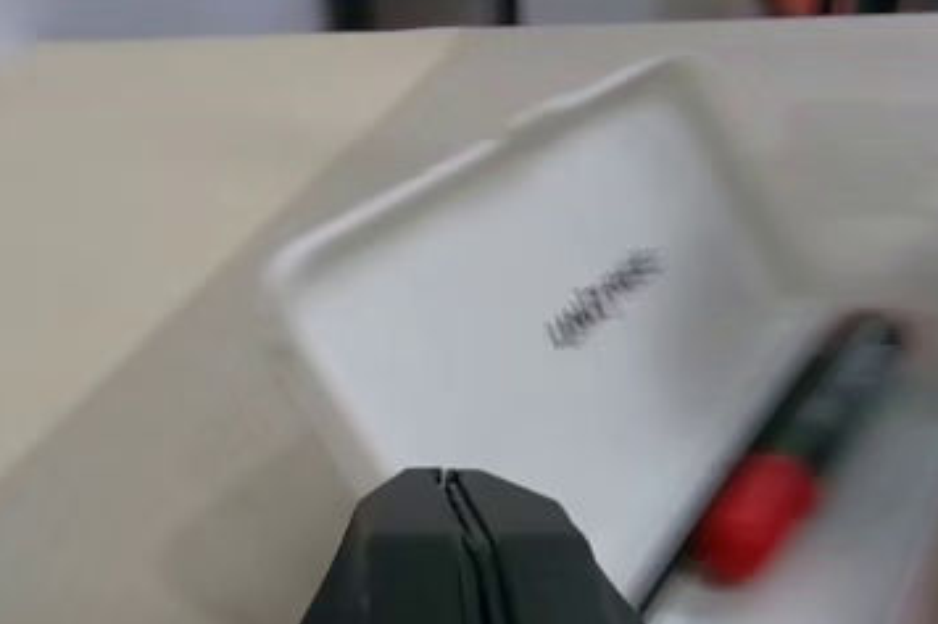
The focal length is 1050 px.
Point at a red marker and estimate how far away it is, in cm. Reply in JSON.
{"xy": [775, 485], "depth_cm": 22.2}
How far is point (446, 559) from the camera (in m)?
0.075
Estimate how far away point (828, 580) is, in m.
0.215
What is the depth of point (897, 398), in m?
0.275
